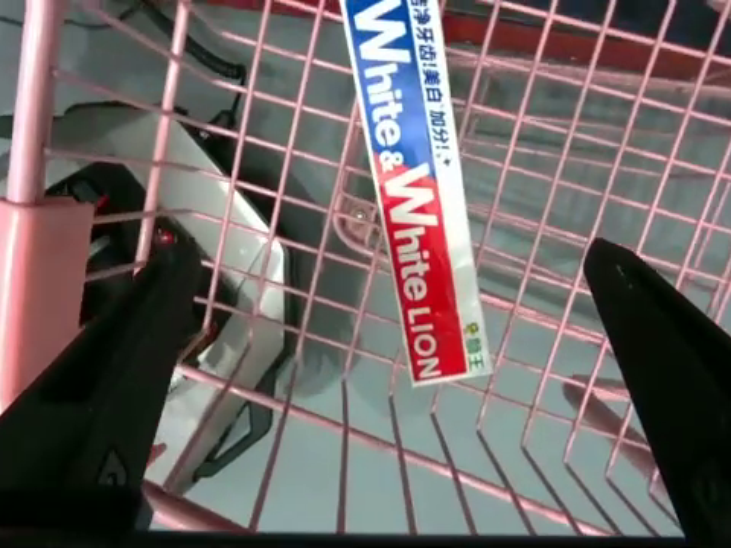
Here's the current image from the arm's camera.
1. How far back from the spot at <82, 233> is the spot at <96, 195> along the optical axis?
53.5 centimetres
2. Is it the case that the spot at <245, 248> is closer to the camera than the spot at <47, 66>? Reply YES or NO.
NO
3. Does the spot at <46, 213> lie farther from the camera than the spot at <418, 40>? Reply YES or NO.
NO
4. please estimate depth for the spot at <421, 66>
17.8 centimetres
